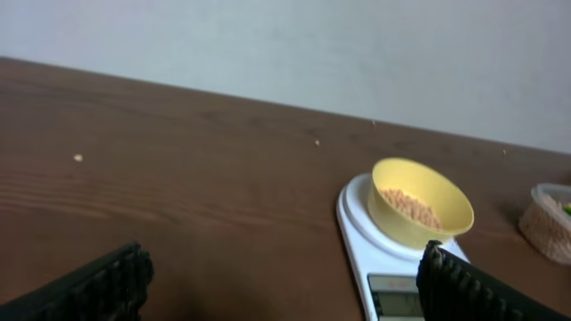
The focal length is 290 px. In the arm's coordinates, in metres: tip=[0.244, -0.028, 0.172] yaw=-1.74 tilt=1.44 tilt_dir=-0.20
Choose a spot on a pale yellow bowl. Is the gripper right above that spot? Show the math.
Pale yellow bowl: pixel (398, 222)
Going straight down, the gripper lands: below the picture
Gap right in the picture ~ 0.143 m
Gap up in the picture ~ 0.151 m
Picture right, in the arm's axes = (cos(yaw), sin(yaw)) = (cos(-1.74), sin(-1.74)) = (-0.168, -0.986)
Picture up, in the arm's axes = (-sin(yaw), cos(yaw)) = (0.986, -0.168)
Move = gap right * picture right + gap up * picture up = 0.143 * (-0.168, -0.986) + 0.151 * (0.986, -0.168) = (0.125, -0.166) m
Goal = tip + move = (0.244, -0.028) + (0.125, -0.166) = (0.369, -0.194) m
Distance to move = sqrt(0.125**2 + (-0.166)**2) = 0.208 m
Lined up (within 0.02 m)? 0.208 >= 0.02, so no
